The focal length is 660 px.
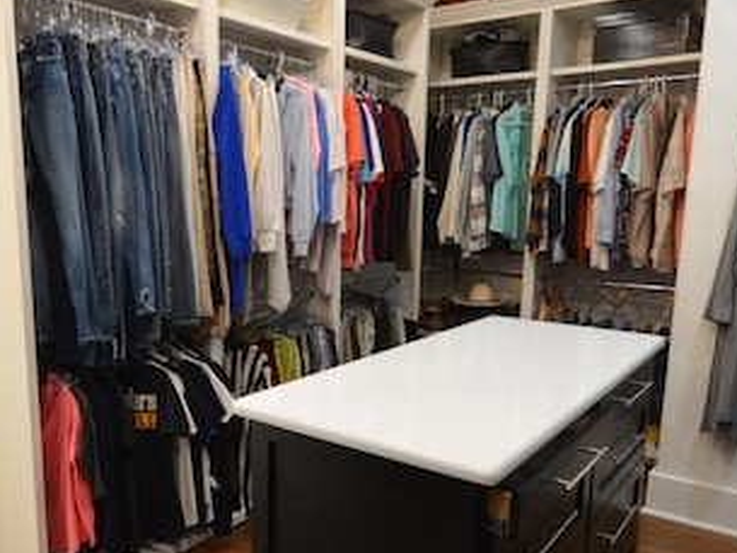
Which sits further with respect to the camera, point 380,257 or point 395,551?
point 380,257

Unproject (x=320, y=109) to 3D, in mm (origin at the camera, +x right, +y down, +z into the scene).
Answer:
(-204, -680, 2723)

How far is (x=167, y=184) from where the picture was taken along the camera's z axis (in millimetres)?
2146

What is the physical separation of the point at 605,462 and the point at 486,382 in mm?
419

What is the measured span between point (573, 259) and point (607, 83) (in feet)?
3.12

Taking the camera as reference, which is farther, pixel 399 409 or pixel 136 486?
pixel 136 486

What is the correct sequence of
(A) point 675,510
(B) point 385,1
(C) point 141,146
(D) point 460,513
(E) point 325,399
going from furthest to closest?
(B) point 385,1, (A) point 675,510, (C) point 141,146, (E) point 325,399, (D) point 460,513

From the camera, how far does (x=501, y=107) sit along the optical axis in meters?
3.68

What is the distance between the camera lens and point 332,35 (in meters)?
2.84

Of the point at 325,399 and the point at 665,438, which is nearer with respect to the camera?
the point at 325,399

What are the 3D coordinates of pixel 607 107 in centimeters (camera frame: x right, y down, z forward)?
(112, -79, 318)

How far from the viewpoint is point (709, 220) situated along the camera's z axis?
8.71 feet

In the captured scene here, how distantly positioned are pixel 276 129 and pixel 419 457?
169 cm

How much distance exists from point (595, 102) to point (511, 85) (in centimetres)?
63

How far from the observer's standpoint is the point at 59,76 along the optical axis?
1852 mm

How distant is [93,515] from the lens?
2.05 metres

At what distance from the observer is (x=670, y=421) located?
280 centimetres

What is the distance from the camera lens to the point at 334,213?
2.80 m

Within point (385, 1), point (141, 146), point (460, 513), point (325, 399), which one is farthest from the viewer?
point (385, 1)

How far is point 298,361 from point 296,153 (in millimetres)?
862

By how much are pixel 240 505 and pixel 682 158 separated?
7.82 feet

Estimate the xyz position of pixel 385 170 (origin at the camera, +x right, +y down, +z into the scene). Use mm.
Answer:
(74, -500, 3154)

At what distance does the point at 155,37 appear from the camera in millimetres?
2393
